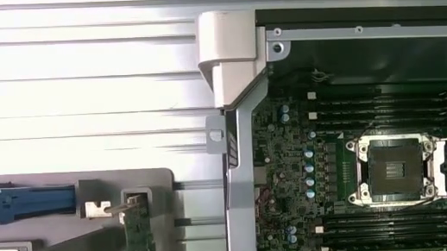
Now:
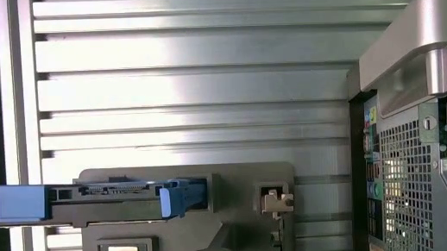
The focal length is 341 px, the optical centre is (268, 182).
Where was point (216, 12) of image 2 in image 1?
[97, 25]
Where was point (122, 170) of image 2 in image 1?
[9, 176]
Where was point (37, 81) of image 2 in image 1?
out of view
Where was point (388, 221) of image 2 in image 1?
hidden
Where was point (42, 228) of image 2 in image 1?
out of view
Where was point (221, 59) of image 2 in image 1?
[103, 70]
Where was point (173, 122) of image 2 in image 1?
[58, 131]
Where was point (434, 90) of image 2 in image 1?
[215, 105]
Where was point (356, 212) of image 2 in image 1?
hidden
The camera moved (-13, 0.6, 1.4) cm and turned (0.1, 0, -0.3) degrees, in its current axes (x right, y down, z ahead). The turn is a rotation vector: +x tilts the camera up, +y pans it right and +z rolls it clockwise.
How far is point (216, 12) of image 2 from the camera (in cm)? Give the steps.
In image 1: (97, 25)
Lens distortion: small
With the camera's turn undone = (97, 25) rotated by (-0.1, 0, 0.3) degrees = (98, 25)
Parallax in x = 98 - 216 = -118 px
Pixels from centre = 98 - 268 = -170 px
Depth = (focal length * move right - pixels from centre * move ahead) / parallax = (341 * (-13) - (-170) * 1.4) / (-118) = (-4433 - (-238)) / (-118) = -4195 / (-118) = 35.6 cm
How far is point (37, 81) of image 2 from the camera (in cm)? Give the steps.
In image 1: out of view, so can't triangulate
Depth ≈ 35.1 cm
